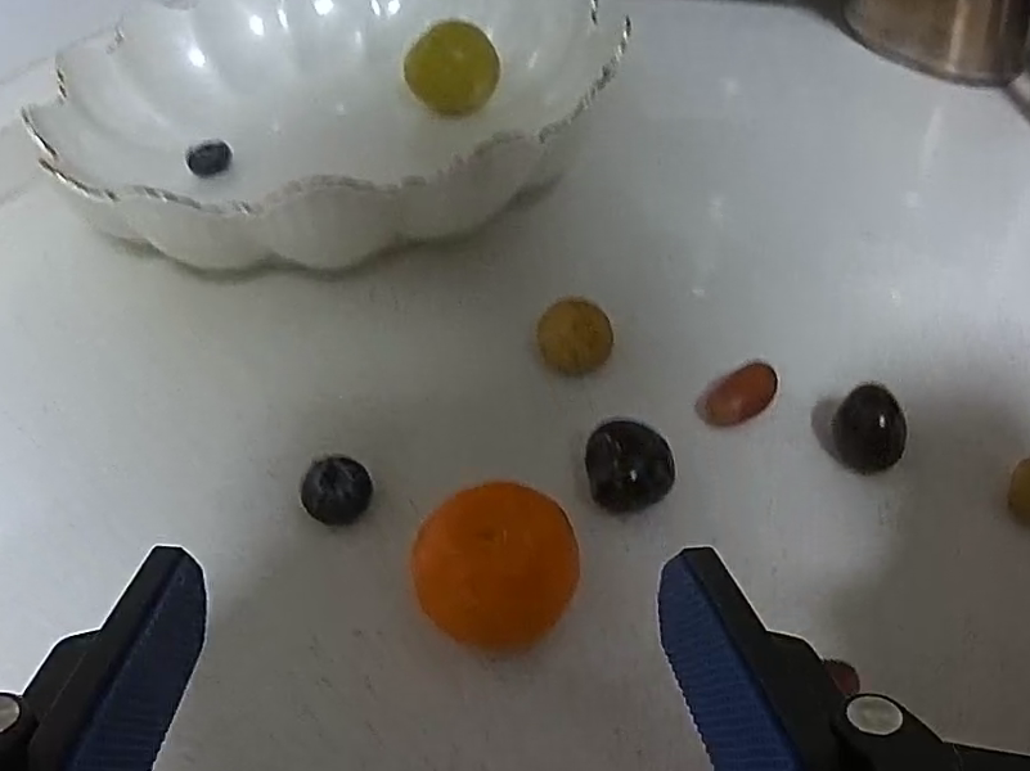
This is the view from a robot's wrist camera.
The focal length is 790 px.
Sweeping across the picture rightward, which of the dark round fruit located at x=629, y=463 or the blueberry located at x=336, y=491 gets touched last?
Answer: the dark round fruit
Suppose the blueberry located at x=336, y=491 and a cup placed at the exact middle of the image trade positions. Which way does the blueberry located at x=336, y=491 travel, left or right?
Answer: right
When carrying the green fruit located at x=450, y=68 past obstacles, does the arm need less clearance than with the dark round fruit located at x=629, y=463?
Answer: no
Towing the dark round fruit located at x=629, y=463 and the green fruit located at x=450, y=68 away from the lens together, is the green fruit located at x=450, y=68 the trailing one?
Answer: no
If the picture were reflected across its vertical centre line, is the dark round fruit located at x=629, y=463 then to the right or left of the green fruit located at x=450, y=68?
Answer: left
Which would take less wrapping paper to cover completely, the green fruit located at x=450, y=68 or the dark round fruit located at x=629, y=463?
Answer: the dark round fruit
